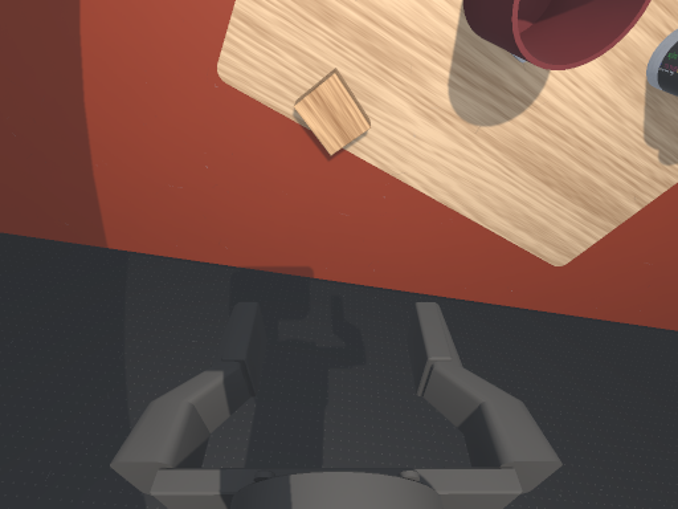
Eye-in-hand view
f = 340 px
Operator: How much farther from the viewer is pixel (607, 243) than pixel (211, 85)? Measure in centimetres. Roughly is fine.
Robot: 11
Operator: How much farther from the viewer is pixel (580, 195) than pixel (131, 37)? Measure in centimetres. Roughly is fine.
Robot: 9
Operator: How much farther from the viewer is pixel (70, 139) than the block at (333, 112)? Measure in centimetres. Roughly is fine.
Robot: 5
